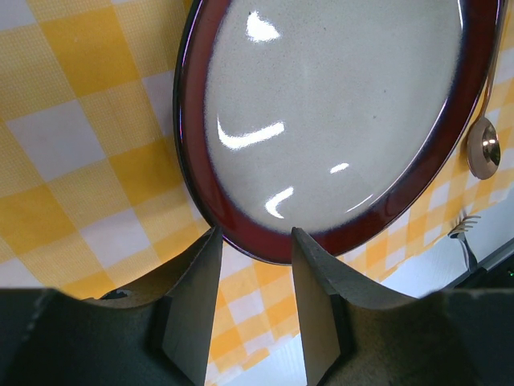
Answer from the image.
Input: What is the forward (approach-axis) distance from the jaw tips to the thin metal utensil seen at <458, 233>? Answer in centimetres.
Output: 11.0 centimetres
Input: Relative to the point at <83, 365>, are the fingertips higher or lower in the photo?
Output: Higher
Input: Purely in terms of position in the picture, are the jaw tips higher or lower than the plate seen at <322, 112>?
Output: Lower
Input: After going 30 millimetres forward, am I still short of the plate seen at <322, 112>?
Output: Yes
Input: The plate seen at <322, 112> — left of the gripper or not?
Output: No
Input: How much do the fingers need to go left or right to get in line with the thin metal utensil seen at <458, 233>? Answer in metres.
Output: Right 0.225 metres
